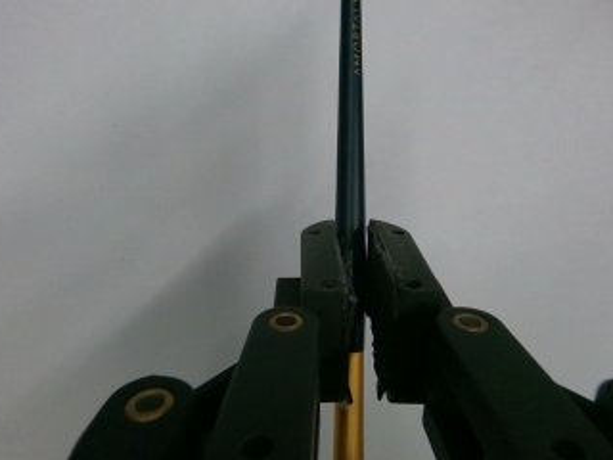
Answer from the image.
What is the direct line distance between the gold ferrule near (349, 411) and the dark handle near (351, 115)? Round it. I get 6 cm.
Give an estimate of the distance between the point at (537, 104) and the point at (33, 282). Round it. Straight line: 21 cm.
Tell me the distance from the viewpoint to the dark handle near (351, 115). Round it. It's roughly 10 cm from the lens.
